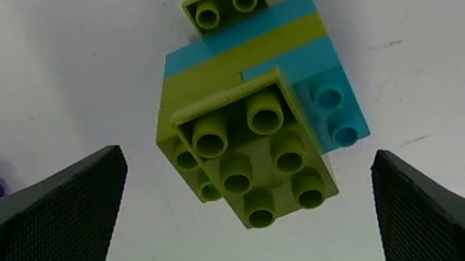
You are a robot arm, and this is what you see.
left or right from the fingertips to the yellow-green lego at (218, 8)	left
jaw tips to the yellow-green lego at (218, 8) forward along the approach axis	8 centimeters
